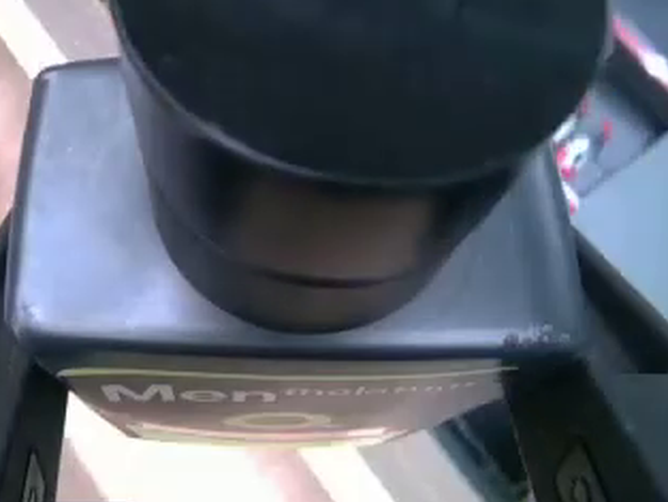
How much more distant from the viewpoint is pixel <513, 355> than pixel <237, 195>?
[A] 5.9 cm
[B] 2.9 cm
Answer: B
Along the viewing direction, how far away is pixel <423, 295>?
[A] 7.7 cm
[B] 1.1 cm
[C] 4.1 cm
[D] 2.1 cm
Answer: A
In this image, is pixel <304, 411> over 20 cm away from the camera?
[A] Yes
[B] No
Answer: B
